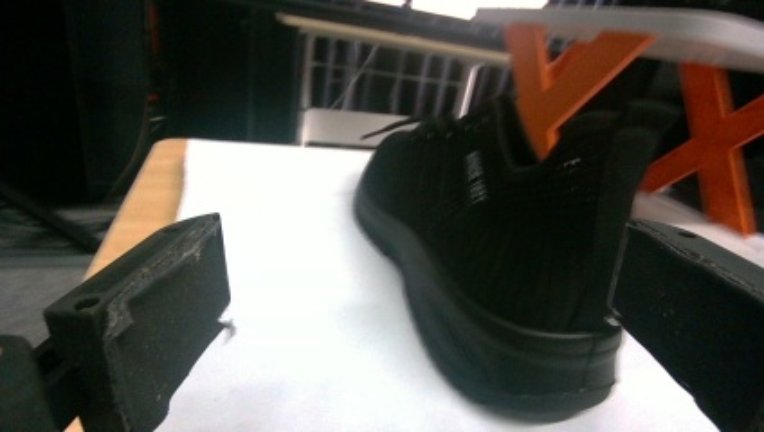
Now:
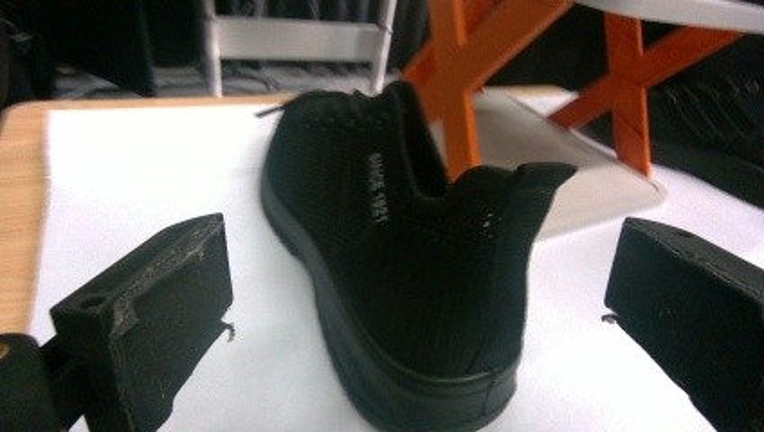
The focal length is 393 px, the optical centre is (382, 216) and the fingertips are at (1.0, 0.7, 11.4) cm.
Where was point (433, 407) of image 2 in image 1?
[531, 365]
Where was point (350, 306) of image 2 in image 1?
[446, 277]
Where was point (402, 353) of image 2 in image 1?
[502, 306]
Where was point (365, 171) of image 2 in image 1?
[464, 166]
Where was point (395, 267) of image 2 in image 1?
[494, 235]
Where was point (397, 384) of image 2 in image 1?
[493, 337]
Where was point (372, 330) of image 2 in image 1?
[468, 293]
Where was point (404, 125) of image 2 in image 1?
[502, 124]
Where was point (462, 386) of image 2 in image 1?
[562, 343]
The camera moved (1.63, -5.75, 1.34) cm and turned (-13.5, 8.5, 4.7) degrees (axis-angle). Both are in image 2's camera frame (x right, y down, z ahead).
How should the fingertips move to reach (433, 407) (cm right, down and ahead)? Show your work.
Match in image 1: (531, 365)
Lens distortion: small
Without the rotation = (531, 365) rotated by (13.5, -8.5, -4.7) degrees = (468, 253)
Parallax in y = 253 - 407 = -154 px
Pixels from centre = 253 - 216 = 37 px
Depth = (focal length * move down - pixels from centre * move ahead) / parallax = (393 * (-5.75) - 37 * 1.34) / (-154) = (-2259.75 - 49.58) / (-154) = -2309.33 / (-154) = 15.0 cm
Right of the camera = (x - centre x) * depth / focal length = (433 - 382) * 15.0 / 393 = 1.9 cm
Down from the camera = (y - centre y) * depth / focal length = (407 - 216) * 15.0 / 393 = 7.3 cm
From the fingertips = (right, down, depth) - fingertips = (1.9, 7.3, 15.0) - (1.0, 0.7, 11.4) = (0.9, 6.6, 3.6) cm
If I closed now, would that point be between the fingertips? no
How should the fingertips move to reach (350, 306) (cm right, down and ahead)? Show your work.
Match in image 1: (446, 277)
Lens distortion: small
Without the rotation = (446, 277) rotated by (13.5, -8.5, -4.7) degrees = (388, 181)
Parallax in y = 181 - 306 = -125 px
Pixels from centre = 181 - 216 = -35 px
Depth = (focal length * move down - pixels from centre * move ahead) / parallax = (393 * (-5.75) - (-35) * 1.34) / (-125) = (-2259.75 - (-46.9)) / (-125) = -2212.85 / (-125) = 17.7 cm
Right of the camera = (x - centre x) * depth / focal length = (350 - 382) * 17.7 / 393 = -1.4 cm
Down from the camera = (y - centre y) * depth / focal length = (306 - 216) * 17.7 / 393 = 4.1 cm
From the fingertips = (right, down, depth) - fingertips = (-1.4, 4.1, 17.7) - (1.0, 0.7, 11.4) = (-2.4, 3.4, 6.3) cm
If I closed now, would that point be between the fingertips? no
